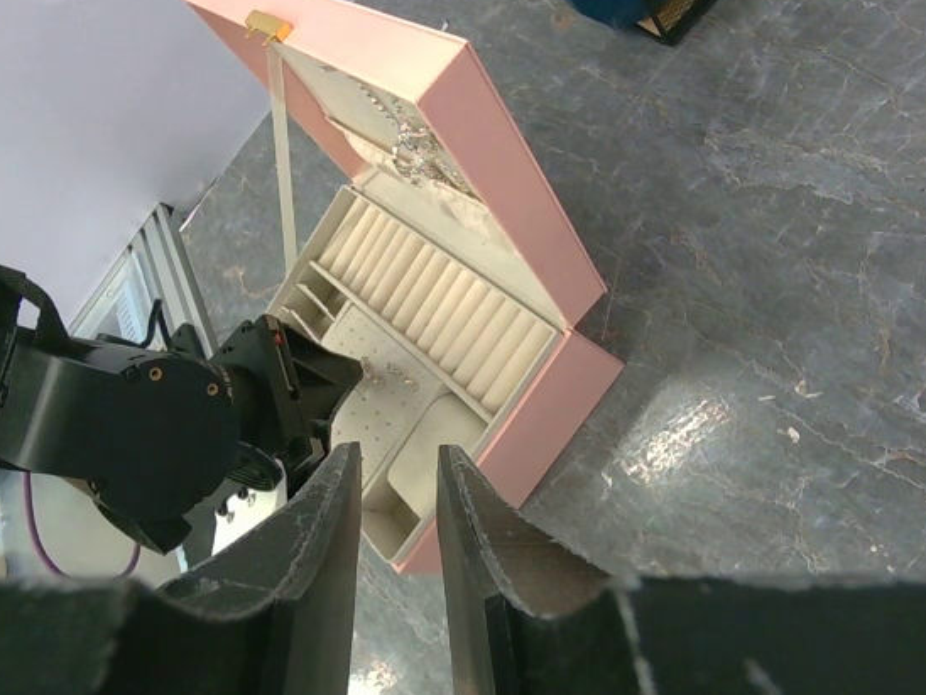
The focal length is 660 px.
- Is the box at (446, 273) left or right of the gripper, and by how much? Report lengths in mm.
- Maybe 29 mm right.
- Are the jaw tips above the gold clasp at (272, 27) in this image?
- No.
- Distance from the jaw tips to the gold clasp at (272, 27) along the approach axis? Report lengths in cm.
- About 21.5 cm.
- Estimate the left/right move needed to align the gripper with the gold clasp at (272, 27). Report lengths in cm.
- Roughly 5.5 cm left.
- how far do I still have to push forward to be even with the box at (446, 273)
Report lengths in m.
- 0.242 m along the approach axis.
